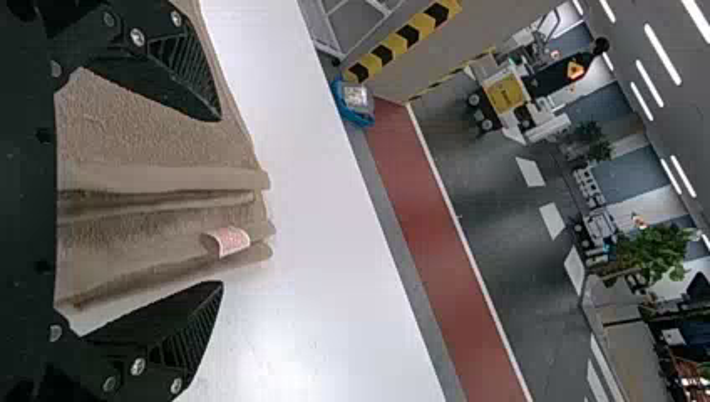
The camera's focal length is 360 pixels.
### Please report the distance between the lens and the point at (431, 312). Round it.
222 centimeters

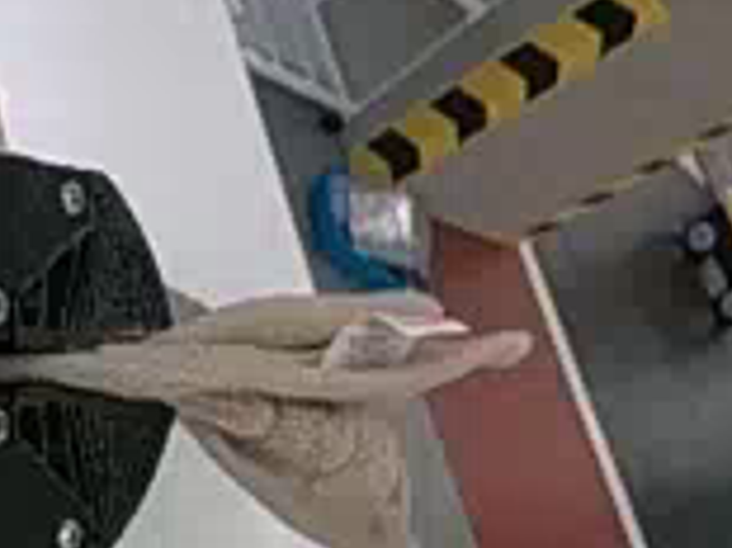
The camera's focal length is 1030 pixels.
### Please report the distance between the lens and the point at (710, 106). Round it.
254 centimeters

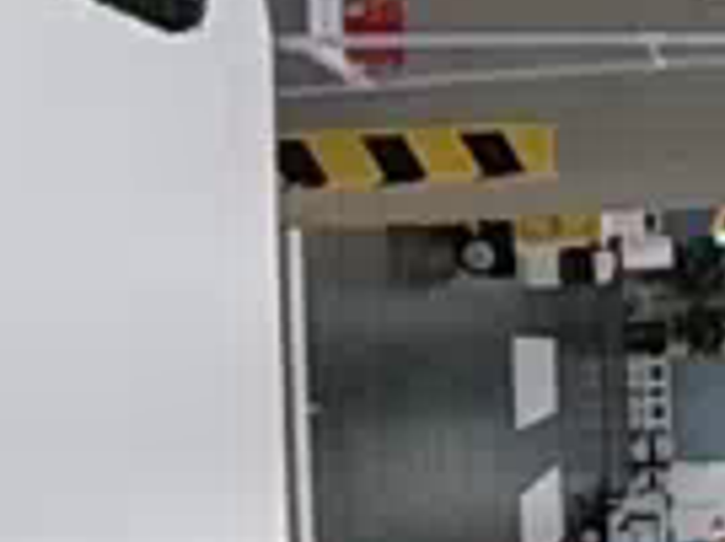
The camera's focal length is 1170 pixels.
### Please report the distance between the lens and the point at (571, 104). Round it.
217 centimeters

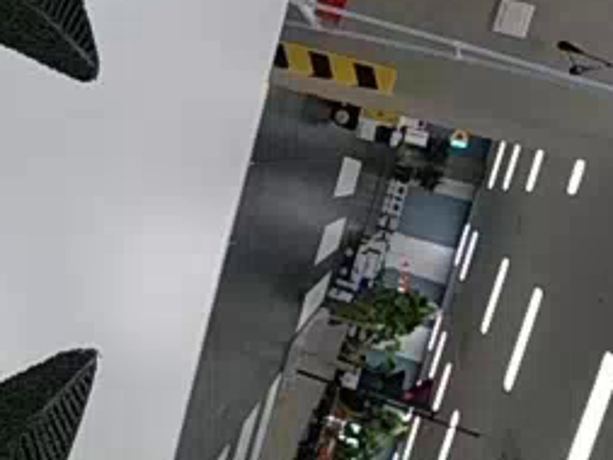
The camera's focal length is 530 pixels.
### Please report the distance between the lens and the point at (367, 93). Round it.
218 centimeters

